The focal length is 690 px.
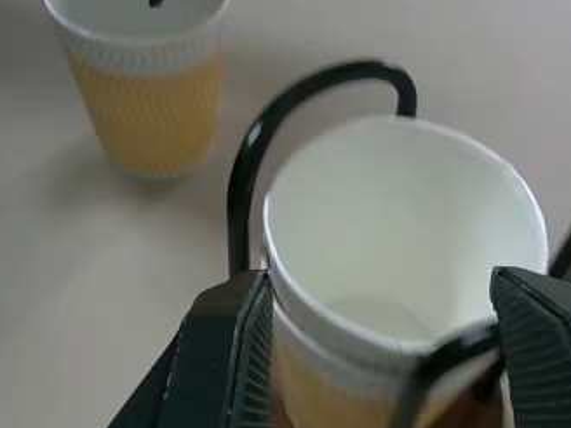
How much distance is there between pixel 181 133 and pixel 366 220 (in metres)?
0.117

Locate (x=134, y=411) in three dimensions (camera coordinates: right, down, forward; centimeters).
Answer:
(-1.5, 2.0, 6.9)

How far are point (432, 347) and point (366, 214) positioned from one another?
67 millimetres

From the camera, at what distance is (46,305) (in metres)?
0.279

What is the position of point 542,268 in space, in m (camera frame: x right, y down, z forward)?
(0.064, 0.014, 0.169)

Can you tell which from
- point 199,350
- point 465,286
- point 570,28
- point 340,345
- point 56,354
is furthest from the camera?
point 570,28

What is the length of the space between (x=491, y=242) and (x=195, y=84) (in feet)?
0.463

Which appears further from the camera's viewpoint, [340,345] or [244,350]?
[340,345]

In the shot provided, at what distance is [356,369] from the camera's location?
0.169 m

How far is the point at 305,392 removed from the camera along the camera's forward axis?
20.2 centimetres

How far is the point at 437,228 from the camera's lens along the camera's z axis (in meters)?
0.207

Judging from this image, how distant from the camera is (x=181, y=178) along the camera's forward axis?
32.3 cm

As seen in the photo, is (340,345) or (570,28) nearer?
(340,345)

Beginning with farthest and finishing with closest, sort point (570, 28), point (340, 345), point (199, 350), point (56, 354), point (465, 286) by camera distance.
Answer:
point (570, 28)
point (56, 354)
point (465, 286)
point (340, 345)
point (199, 350)

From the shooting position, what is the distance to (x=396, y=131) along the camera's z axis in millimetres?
197

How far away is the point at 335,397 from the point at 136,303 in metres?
0.120

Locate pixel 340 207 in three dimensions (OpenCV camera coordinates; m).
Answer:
(0.017, -0.002, 0.205)

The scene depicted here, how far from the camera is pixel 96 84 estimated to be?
10.62 inches

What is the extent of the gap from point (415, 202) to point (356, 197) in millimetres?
18

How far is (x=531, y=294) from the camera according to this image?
0.286ft

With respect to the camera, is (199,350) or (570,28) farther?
(570,28)

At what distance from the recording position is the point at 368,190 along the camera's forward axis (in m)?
0.205
